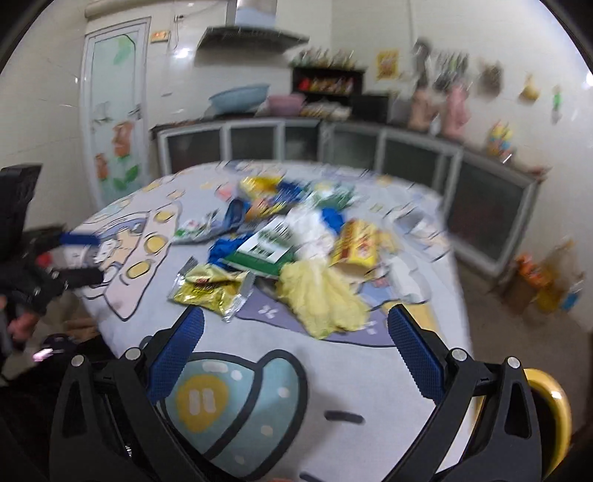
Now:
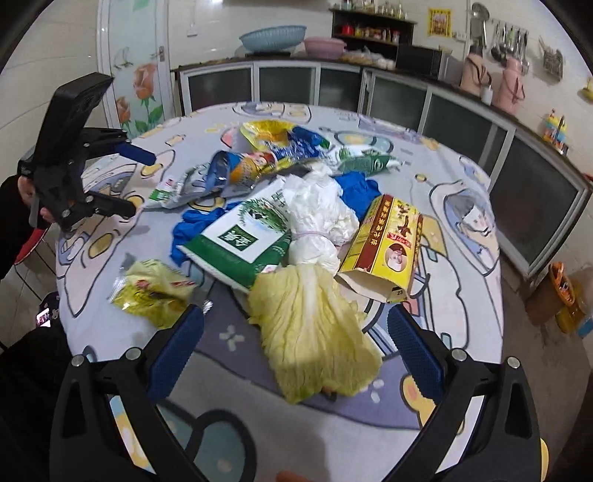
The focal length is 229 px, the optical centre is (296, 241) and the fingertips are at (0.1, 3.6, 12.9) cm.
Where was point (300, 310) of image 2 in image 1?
[312, 284]
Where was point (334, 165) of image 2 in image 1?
[312, 205]
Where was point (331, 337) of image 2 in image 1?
[335, 298]
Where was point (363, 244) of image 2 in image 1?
[341, 248]
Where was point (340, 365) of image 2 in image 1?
[344, 313]
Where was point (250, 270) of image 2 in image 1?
[274, 267]
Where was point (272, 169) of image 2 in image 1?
[268, 212]
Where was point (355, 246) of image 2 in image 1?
[336, 250]
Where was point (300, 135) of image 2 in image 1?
[286, 186]
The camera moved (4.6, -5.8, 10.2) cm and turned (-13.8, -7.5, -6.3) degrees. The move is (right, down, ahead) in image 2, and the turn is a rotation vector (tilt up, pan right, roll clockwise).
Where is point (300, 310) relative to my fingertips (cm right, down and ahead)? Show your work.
In image 1: (312, 284)
Lens distortion: small
Without the rotation = (312, 284) rotated by (13.8, 7.5, 6.3) degrees = (340, 232)
Parallax in y = 232 - 310 = -78 px
Pixels from centre = 232 - 241 = -9 px
Depth = (focal length × move down - pixels from centre × move ahead) / parallax = (229 × (-5.8) - (-9) × 10.2) / (-78) = (-1328.2 - (-91.8)) / (-78) = -1236.4 / (-78) = 15.9 cm
Right of the camera ≈ 0.3 cm
Down from the camera ≈ 5.0 cm
Offset = (right, down, depth) - fingertips = (0.3, 5.0, 15.9) - (0.1, 3.6, 12.9) = (0.2, 1.4, 3.0) cm
Between the fingers? no
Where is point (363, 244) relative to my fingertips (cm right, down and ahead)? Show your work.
In image 1: (341, 248)
Lens distortion: small
Without the rotation = (341, 248) rotated by (13.8, 7.5, 6.3) degrees = (376, 198)
Parallax in y = 198 - 244 = -46 px
Pixels from centre = 198 - 241 = -43 px
Depth = (focal length × move down - pixels from centre × move ahead) / parallax = (229 × (-5.8) - (-43) × 10.2) / (-46) = (-1328.2 - (-438.6)) / (-46) = -889.6 / (-46) = 19.3 cm
Right of the camera = (x - centre x) × depth / focal length = (363 - 296) × 19.3 / 229 = 5.6 cm
Down from the camera = (y - centre y) × depth / focal length = (244 - 241) × 19.3 / 229 = 0.3 cm
Offset = (right, down, depth) - fingertips = (5.6, 0.3, 19.3) - (0.1, 3.6, 12.9) = (5.5, -3.3, 6.4) cm
Between the fingers? no
